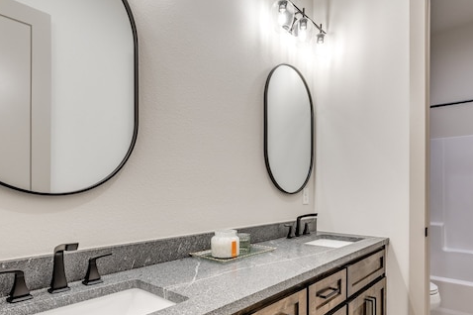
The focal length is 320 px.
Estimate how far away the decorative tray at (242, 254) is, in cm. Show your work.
Edge pixels: (191, 257), (275, 247)
Actual size ≈ 38.5 cm
Size in the image = √((275 - 191)² + (257 - 247)²) = 85 px
Distance = focal length · actual size / size in the image = 320 · 38.5 / 85 = 144.9 cm
